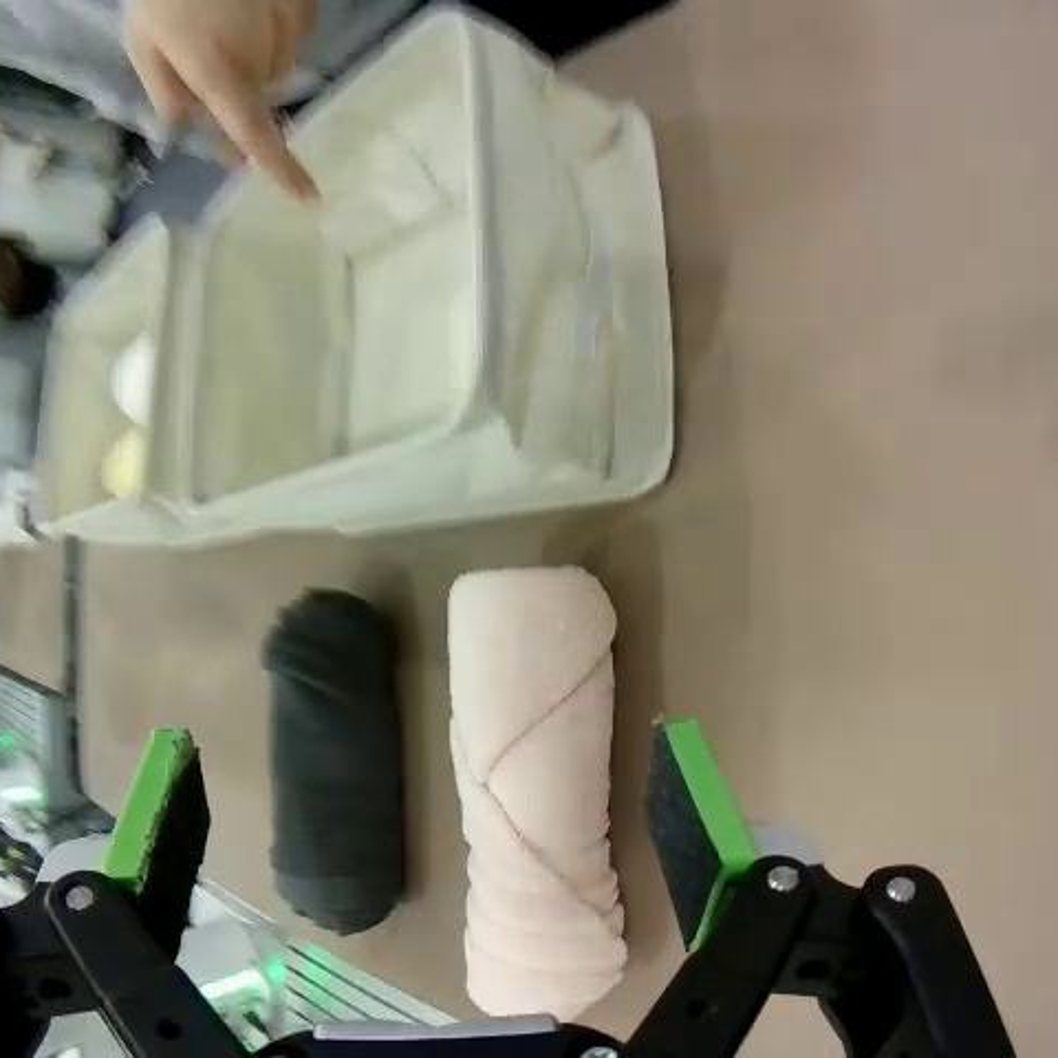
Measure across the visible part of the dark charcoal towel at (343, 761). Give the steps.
True size ~ 7.9 cm
Opposite edges: (273, 764), (403, 760)
Size in the image = sqrt((403 - 273)**2 + (764 - 760)**2) = 130 px
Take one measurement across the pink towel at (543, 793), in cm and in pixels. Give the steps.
True size ~ 6.8 cm
Opposite edges: (462, 796), (610, 792)
Size in the image = sqrt((610 - 462)**2 + (796 - 792)**2) = 148 px
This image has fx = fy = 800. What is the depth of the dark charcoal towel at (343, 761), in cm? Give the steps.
Depth = focal length * true size / size in the image = 800 * 7.9 / 130 = 48.6 cm
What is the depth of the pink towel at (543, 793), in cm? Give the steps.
Depth = focal length * true size / size in the image = 800 * 6.8 / 148 = 36.8 cm
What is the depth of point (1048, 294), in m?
0.233
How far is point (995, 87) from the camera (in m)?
0.239
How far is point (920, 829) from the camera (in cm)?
26.4
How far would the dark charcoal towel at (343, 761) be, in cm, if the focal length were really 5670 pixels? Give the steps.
Depth = focal length * true size / size in the image = 5670 * 7.9 / 130 = 344.6 cm
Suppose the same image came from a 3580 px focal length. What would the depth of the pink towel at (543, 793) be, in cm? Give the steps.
Depth = focal length * true size / size in the image = 3580 * 6.8 / 148 = 164.5 cm
